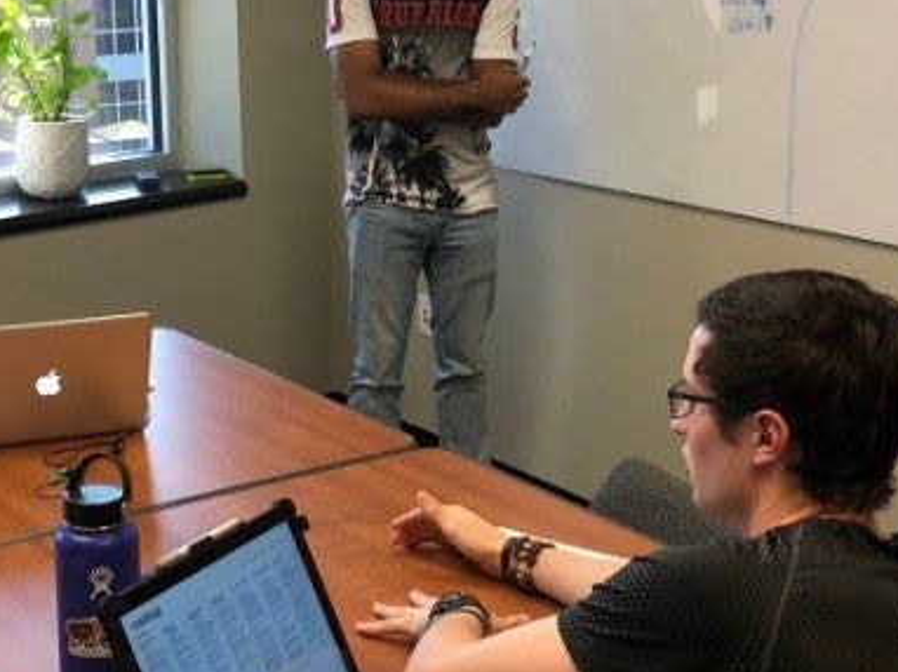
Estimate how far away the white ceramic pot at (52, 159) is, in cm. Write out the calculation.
Opposite edges: (52, 120), (52, 200)
Real size ≈ 21.6 cm
Size in pixels = 200 - 120 = 80 px
Focal length ≈ 1750 px
Depth = focal length * real size / size in pixels = 1750 * 21.6 / 80 = 472.5 cm
